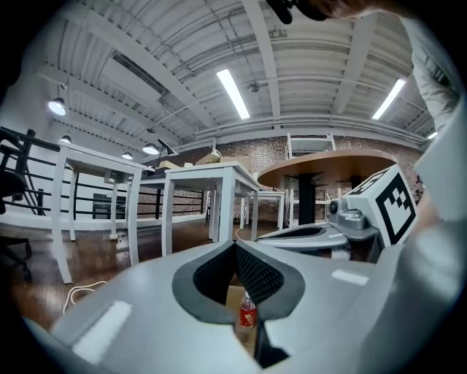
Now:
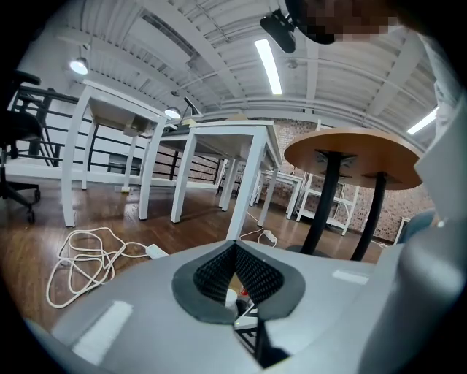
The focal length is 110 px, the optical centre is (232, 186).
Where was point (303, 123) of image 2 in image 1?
[274, 139]
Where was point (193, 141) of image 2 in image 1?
[171, 185]
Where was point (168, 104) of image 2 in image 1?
[146, 140]
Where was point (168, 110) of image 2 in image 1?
[146, 147]
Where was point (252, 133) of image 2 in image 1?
[221, 175]
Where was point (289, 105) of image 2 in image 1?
[258, 125]
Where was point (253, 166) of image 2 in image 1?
[227, 204]
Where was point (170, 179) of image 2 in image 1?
[156, 217]
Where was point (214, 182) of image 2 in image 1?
[201, 211]
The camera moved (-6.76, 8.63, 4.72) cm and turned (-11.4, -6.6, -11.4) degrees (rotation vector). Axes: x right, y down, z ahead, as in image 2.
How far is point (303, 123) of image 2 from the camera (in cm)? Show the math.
Same point in image 1: (274, 139)
Lens distortion: too large to triangulate
Estimated depth ~ 235.6 cm
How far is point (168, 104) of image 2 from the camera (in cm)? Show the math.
Same point in image 1: (146, 140)
Lens distortion: too large to triangulate
Estimated depth ~ 395.0 cm
